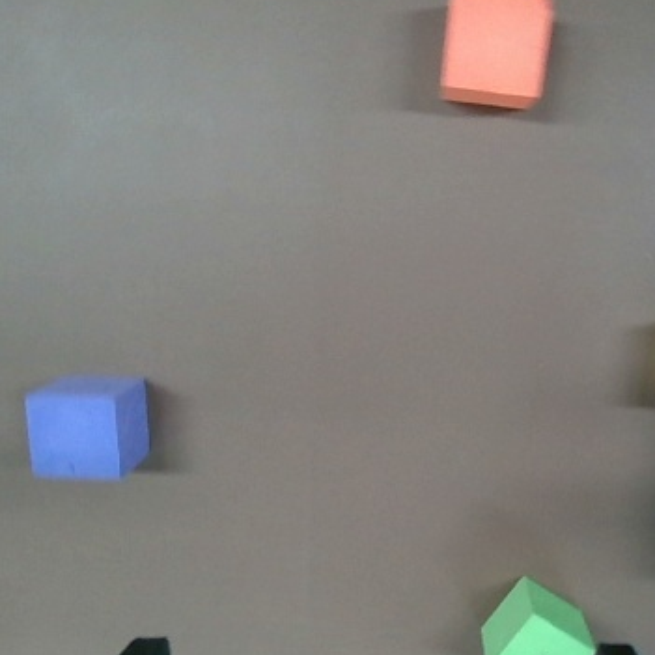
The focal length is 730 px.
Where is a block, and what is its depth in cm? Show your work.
Location: (497, 25)
Edge pixels: (446, 39), (548, 51)
Apparent span = sqrt((548 - 446)^2 + (51 - 39)^2) = 103 px
Actual span: about 6.3 cm
Distance = focal length * actual span / apparent span = 730 * 6.3 / 103 = 44.7 cm
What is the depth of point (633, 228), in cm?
52.6
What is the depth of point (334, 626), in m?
0.601
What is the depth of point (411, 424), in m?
0.560
